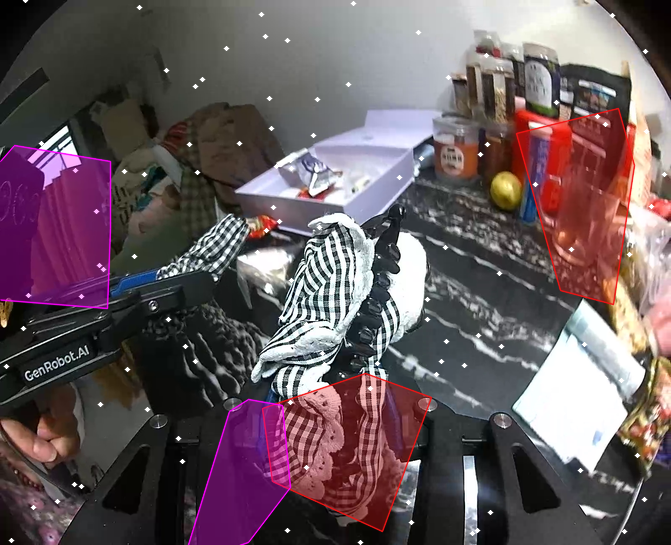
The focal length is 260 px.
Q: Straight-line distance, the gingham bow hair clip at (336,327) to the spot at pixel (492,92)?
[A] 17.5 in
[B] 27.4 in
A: [A] 17.5 in
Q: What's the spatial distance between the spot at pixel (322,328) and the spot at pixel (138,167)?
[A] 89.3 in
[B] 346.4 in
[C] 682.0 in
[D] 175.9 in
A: [A] 89.3 in
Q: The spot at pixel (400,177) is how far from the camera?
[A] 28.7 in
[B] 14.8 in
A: [B] 14.8 in
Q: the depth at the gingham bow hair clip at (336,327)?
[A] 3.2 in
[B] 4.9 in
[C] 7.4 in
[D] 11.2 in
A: [A] 3.2 in
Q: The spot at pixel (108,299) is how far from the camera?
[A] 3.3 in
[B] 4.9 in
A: [A] 3.3 in
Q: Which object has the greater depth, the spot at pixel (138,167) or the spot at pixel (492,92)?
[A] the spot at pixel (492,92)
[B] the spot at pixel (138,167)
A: [B] the spot at pixel (138,167)
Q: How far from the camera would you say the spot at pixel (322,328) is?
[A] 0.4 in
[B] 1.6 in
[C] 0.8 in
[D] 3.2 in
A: [D] 3.2 in
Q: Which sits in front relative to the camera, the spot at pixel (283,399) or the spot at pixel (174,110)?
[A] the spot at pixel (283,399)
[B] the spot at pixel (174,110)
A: [A] the spot at pixel (283,399)
